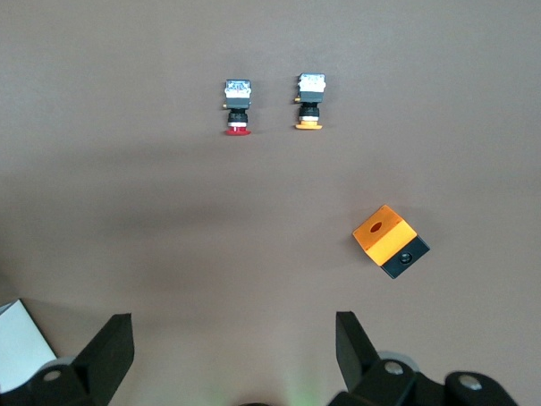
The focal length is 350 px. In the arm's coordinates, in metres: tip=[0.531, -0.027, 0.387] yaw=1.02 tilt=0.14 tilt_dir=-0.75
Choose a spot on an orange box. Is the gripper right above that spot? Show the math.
Orange box: pixel (388, 241)
Spot straight below the gripper: (254, 168)
Gap right in the picture: about 0.194 m
Gap up in the picture: about -0.096 m
Picture right, in the arm's axes = (cos(yaw), sin(yaw)) = (cos(1.02), sin(1.02)) = (0.523, 0.852)
Picture up, in the arm's axes = (-sin(yaw), cos(yaw)) = (-0.852, 0.523)
Move = gap right * picture right + gap up * picture up = 0.194 * (0.523, 0.852) + (-0.096) * (-0.852, 0.523) = (0.183, 0.115) m
Target = tip + move = (0.531, -0.027) + (0.183, 0.115) = (0.714, 0.088) m
Distance to move = sqrt(0.183^2 + 0.115^2) = 0.216 m
Lined up (within 0.02 m)? 0.216 >= 0.02, so no
